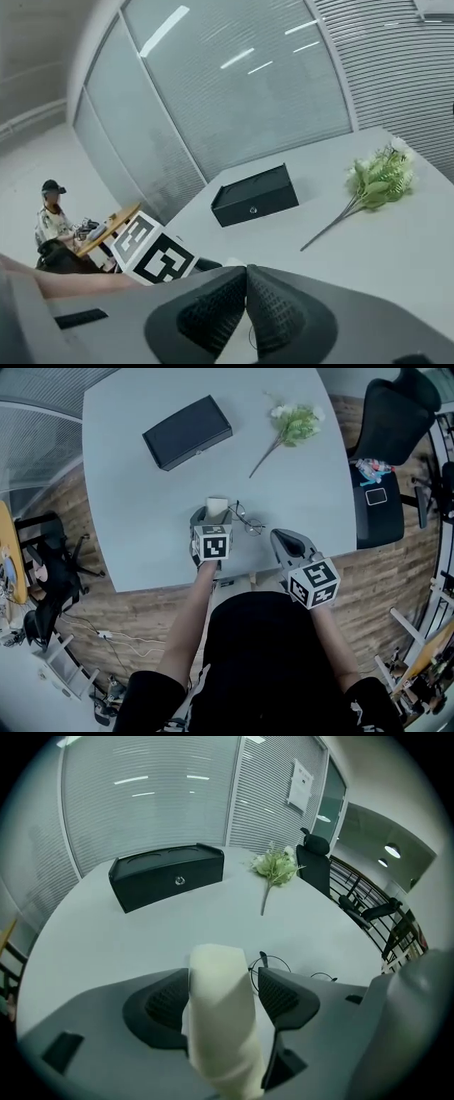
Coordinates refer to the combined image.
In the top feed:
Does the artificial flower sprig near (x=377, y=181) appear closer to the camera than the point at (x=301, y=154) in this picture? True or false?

true

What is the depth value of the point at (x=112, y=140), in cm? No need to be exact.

Close to 165 cm.

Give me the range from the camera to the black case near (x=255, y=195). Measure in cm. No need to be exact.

The black case near (x=255, y=195) sits about 42 cm away.

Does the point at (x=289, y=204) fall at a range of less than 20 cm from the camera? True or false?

false

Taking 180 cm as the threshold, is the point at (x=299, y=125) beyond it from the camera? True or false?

false

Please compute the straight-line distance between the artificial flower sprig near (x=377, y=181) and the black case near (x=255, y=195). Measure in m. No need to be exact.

About 0.29 m.

